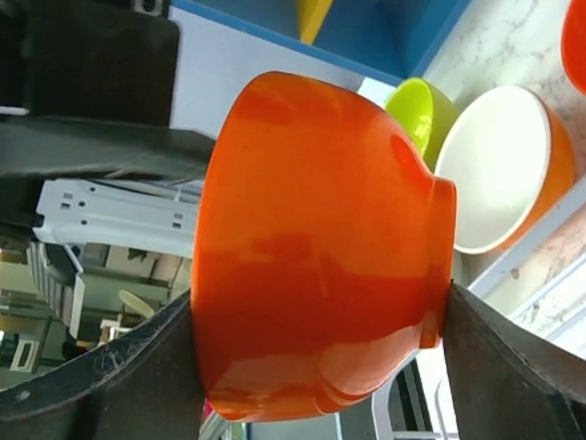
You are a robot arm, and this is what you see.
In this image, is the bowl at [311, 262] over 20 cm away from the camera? No.
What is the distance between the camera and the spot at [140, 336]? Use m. 0.107 m.
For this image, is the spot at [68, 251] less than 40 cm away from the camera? No.
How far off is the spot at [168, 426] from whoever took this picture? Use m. 0.106 m.
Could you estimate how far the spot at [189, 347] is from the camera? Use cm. 12.0 cm.
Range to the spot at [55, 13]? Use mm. 167 mm.
